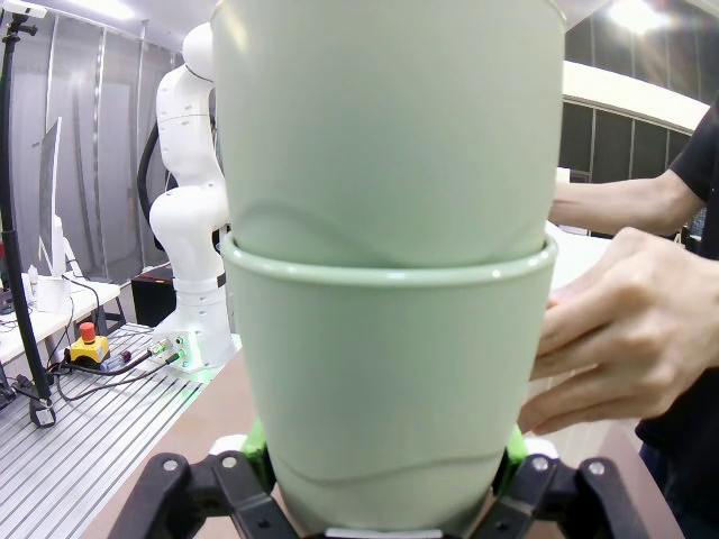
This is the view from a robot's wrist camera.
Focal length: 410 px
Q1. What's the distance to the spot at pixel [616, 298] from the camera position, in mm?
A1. Roughly 147 mm.

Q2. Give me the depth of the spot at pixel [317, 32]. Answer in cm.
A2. The depth is 5.1 cm.

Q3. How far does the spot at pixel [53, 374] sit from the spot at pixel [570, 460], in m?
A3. I'd say 1.021 m.

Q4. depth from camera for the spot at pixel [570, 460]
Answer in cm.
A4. Roughly 41.6 cm.

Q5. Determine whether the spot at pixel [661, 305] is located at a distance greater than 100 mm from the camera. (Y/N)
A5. Y

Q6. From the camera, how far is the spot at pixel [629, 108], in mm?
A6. 4726 mm from the camera.

